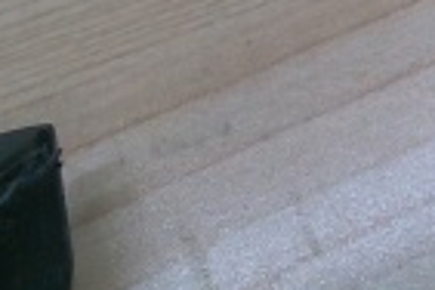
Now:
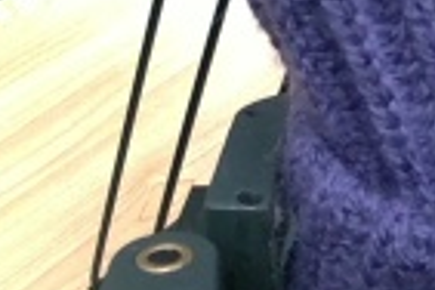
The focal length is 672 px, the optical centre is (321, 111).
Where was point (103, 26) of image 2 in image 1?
out of view
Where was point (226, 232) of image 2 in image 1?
on the gripper
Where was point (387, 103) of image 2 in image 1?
out of view
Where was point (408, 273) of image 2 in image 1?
moved
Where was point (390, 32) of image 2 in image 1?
out of view
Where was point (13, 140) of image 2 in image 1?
out of view
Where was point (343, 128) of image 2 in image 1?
moved
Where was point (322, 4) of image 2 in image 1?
out of view
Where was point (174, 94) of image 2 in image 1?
out of view
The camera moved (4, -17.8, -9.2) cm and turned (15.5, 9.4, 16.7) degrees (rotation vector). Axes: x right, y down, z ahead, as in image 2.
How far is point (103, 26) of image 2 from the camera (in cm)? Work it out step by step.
In image 1: out of view, so can't triangulate
Depth: about 39.4 cm
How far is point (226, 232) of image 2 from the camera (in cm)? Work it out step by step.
In image 1: it moves with the camera, so can't triangulate
Depth: about 7.5 cm
